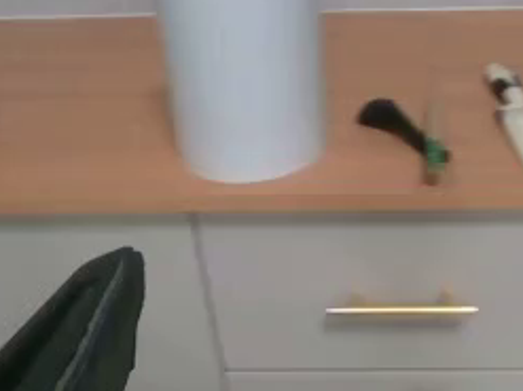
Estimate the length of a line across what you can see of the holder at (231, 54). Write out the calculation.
Physical size ~ 12.8 cm
Opposite edges: (165, 62), (321, 45)
Apparent size = sqrt((321 - 165)**2 + (62 - 45)**2) = 157 px
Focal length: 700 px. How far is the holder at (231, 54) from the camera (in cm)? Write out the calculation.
Depth = focal length * physical size / apparent size = 700 * 12.8 / 157 = 57.1 cm
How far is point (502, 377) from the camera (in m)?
0.74
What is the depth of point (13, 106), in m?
0.76
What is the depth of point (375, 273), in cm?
65.3
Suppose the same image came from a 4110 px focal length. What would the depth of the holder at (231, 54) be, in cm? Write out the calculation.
Depth = focal length * physical size / apparent size = 4110 * 12.8 / 157 = 335.1 cm
